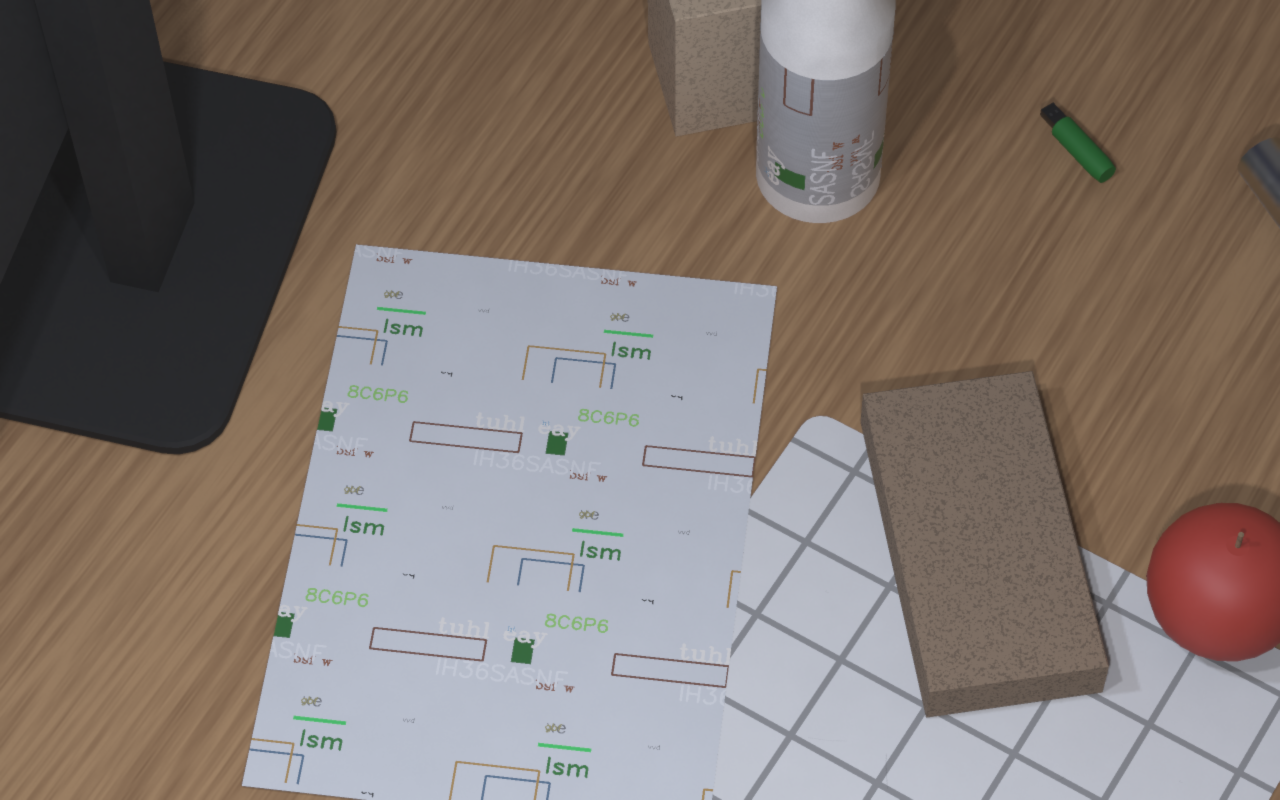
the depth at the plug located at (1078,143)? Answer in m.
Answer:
1.62
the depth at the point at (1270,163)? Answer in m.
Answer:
1.59
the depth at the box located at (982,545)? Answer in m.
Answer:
1.48
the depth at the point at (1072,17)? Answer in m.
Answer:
1.68
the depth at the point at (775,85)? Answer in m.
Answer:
1.53
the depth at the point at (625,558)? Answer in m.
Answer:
1.51
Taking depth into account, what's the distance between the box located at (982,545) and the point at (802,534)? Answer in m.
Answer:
0.09
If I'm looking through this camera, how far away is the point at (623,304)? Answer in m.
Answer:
1.58
